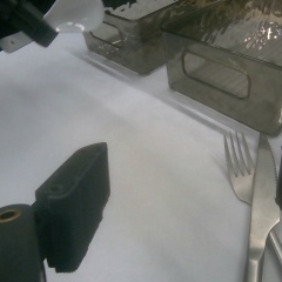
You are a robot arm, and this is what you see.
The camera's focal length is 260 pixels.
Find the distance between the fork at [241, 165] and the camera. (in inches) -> It's about 8.8 inches away.
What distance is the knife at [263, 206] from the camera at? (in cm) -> The depth is 18.7 centimeters.
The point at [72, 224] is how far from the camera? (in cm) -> 6.8 centimeters, roughly.
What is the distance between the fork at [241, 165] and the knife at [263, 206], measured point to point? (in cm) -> My estimate is 4.7 centimeters.
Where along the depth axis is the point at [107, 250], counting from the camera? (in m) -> About 0.193 meters.
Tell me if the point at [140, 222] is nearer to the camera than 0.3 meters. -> Yes
